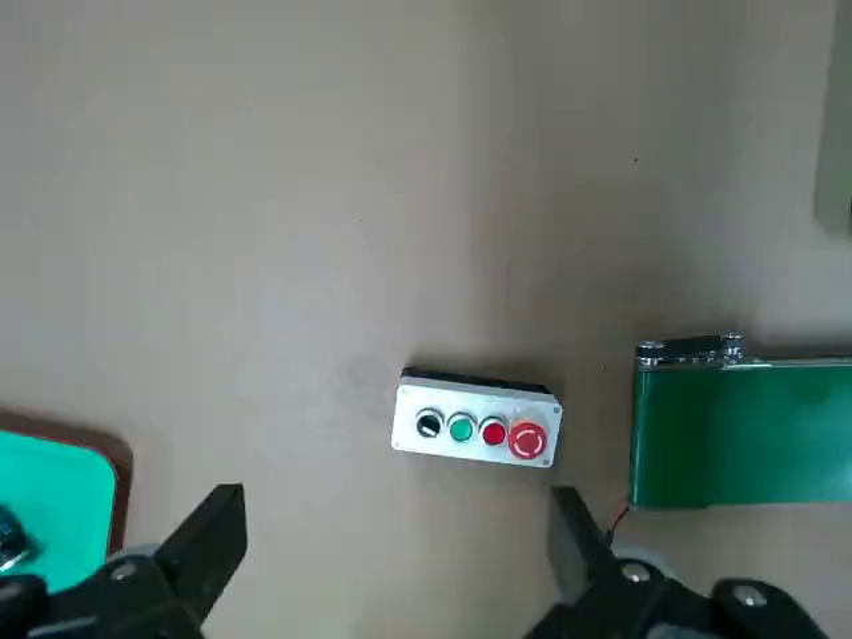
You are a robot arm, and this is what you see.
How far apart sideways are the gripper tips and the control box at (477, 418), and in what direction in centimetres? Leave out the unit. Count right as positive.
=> +5.2
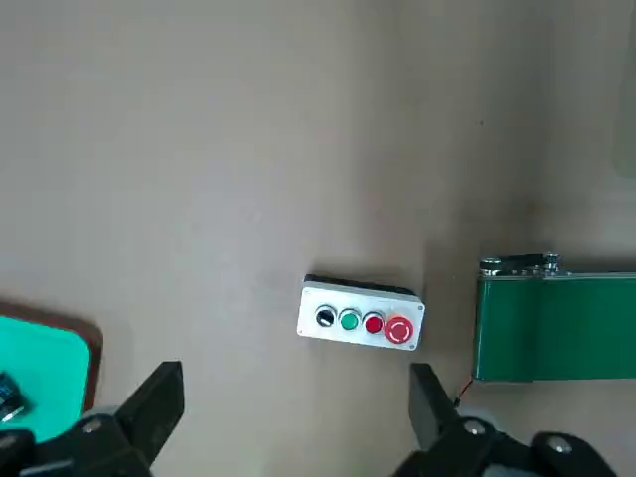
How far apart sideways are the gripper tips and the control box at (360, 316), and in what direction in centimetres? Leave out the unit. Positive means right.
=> +5.8
